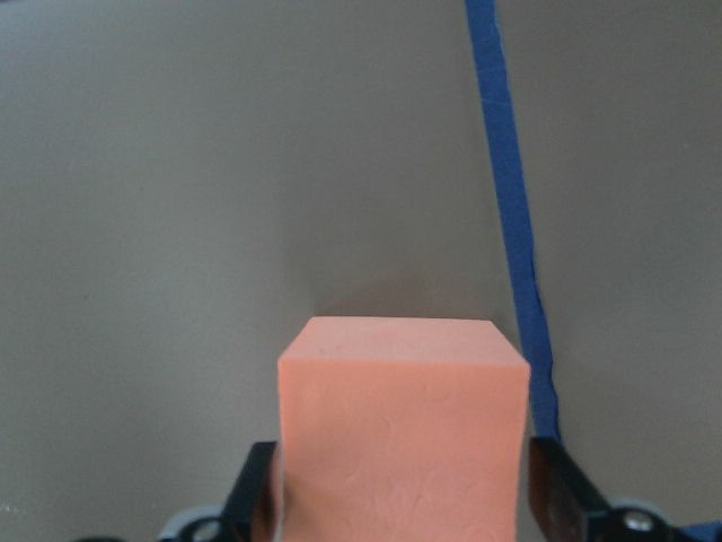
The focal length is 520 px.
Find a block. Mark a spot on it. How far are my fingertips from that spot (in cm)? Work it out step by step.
Where the fingertips would meet: at (402, 461), depth ≈ 16.0 cm
Block: at (404, 409), depth ≈ 12.6 cm
Ahead = object depth − fingertip depth = 12.6 − 16.0 = -3.4 cm
Right of the fingertips ≈ -0.2 cm
Down from the fingertips ≈ -2.5 cm
Straight-line distance = √(ahead² + right² + down²) = √((-3.4)² + (-0.2)² + (-2.5)²) = 4.2 cm
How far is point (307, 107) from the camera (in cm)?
17.9
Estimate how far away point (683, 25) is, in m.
0.169
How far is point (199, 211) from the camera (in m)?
0.185
